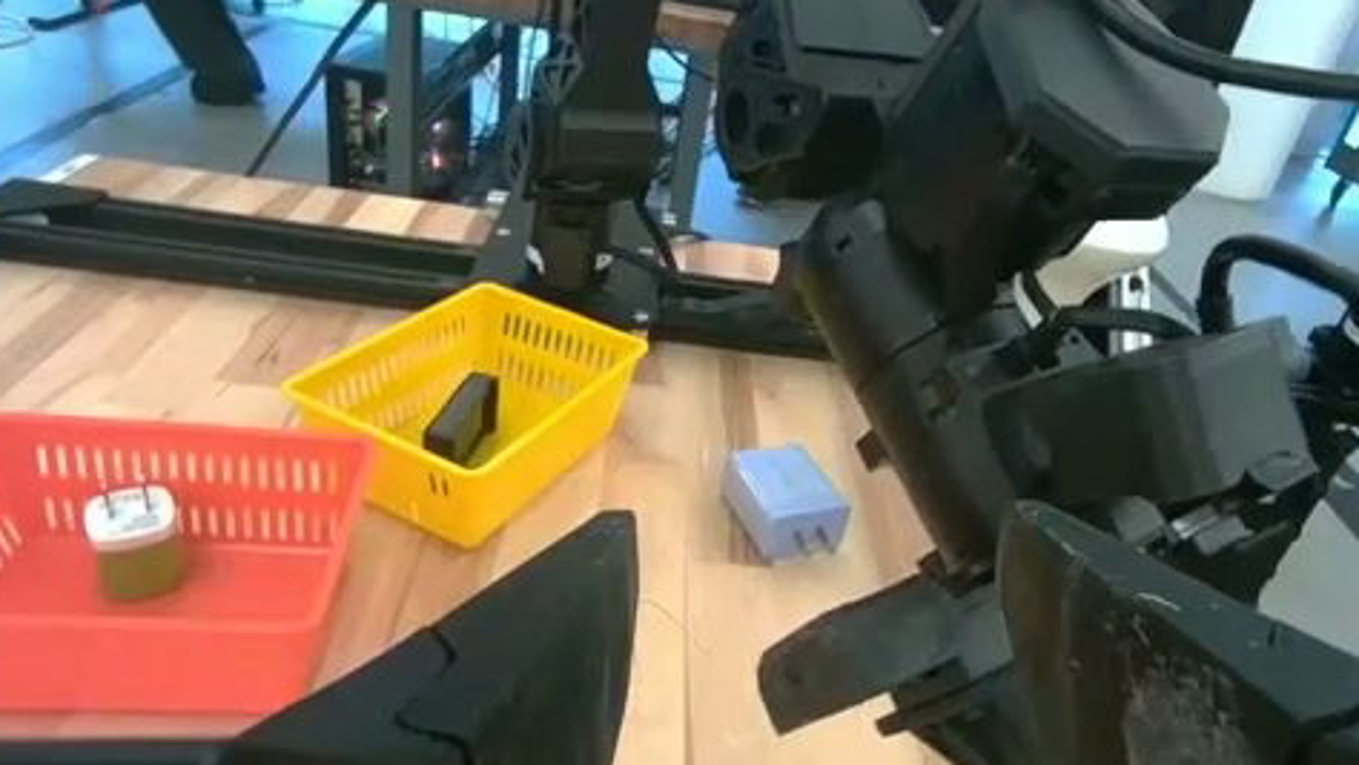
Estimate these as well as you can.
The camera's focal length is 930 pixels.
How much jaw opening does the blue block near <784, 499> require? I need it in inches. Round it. 2 inches
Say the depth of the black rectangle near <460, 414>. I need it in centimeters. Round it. 46 centimeters
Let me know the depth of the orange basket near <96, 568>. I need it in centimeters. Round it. 38 centimeters
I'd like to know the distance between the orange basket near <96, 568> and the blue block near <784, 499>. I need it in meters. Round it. 0.30 meters
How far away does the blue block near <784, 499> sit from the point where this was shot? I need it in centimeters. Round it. 46 centimeters
